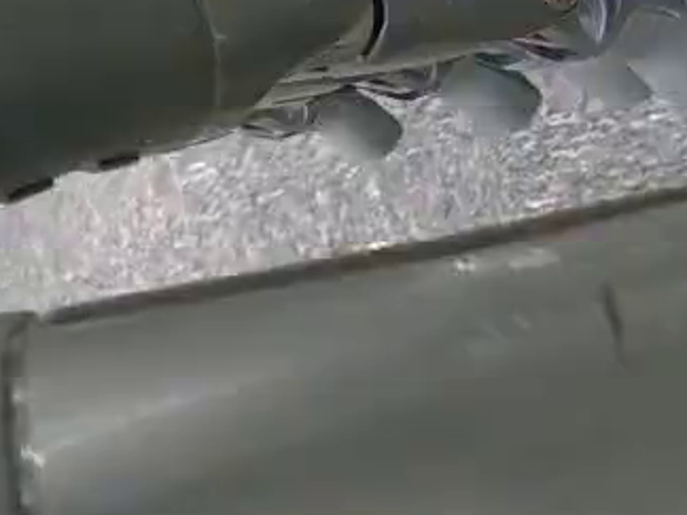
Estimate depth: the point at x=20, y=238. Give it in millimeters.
Around 1372 mm

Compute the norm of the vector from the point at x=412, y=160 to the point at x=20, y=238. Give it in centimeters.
Around 74.7 cm

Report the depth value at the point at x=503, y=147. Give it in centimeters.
Around 74.4 cm

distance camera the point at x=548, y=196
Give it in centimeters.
Around 71.7 cm

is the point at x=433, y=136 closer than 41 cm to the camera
Nope

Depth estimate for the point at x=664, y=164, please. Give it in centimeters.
Around 63.8 cm

